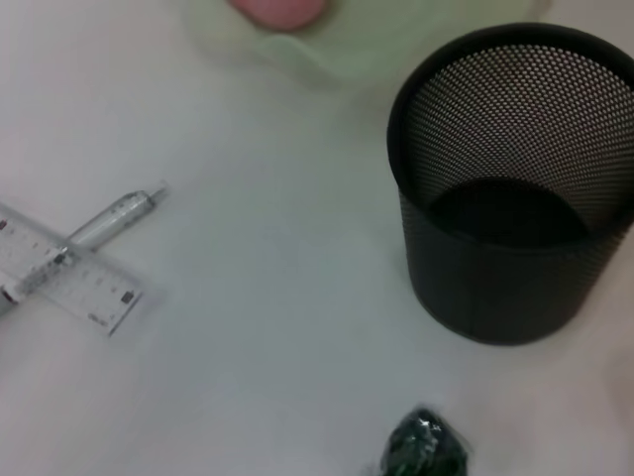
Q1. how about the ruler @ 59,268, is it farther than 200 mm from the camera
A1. yes

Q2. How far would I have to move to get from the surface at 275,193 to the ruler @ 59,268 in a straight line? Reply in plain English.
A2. Going straight from the surface at 275,193 to the ruler @ 59,268 covers 114 mm.

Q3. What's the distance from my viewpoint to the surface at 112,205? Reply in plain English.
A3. The surface at 112,205 has a depth from the camera of 317 mm.

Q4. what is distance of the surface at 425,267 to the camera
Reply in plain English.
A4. The surface at 425,267 lies at roughly 220 mm from the camera.

